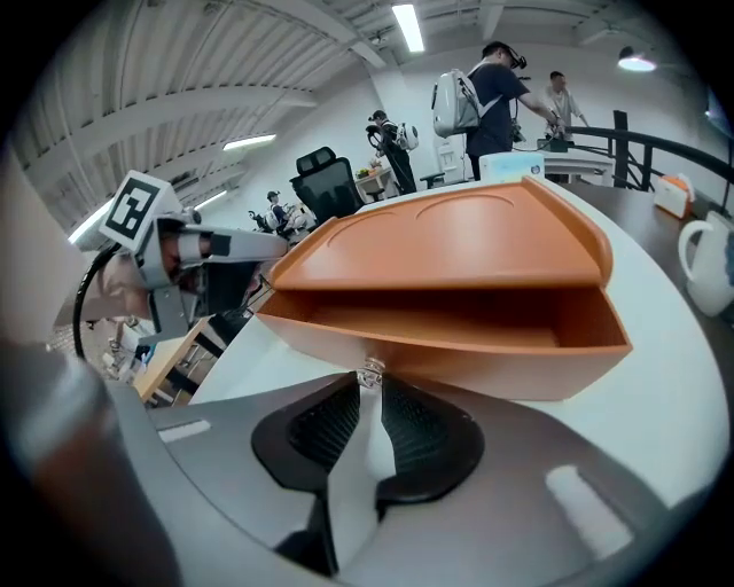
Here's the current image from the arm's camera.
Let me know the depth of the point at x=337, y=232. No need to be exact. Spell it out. two hundred seventeen millimetres
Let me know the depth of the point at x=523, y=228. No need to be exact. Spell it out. ninety-two millimetres
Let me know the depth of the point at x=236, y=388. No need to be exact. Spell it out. one hundred seventy-six millimetres
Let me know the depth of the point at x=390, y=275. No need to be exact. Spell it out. one hundred eleven millimetres
